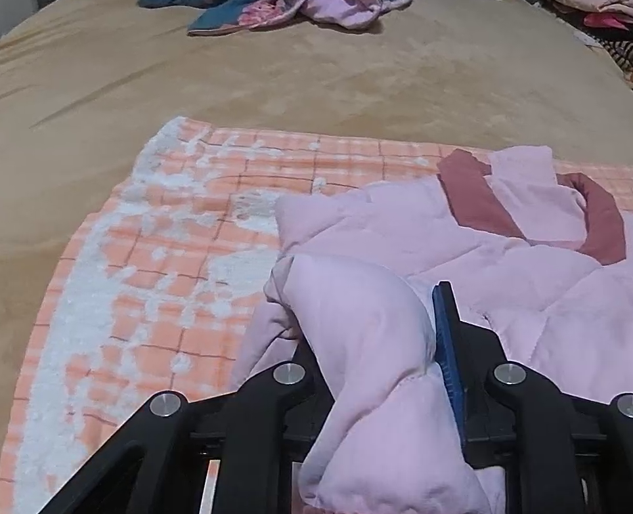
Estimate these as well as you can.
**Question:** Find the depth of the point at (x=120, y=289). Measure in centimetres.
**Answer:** ~32.8 cm.

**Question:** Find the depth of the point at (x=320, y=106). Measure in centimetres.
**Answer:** ~55.0 cm.

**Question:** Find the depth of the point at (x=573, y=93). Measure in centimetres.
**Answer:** ~66.7 cm.

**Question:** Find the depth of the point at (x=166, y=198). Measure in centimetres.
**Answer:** ~40.0 cm.

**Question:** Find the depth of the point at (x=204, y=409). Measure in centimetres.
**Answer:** ~8.1 cm.

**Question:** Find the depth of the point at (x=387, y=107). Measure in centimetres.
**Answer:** ~55.9 cm.

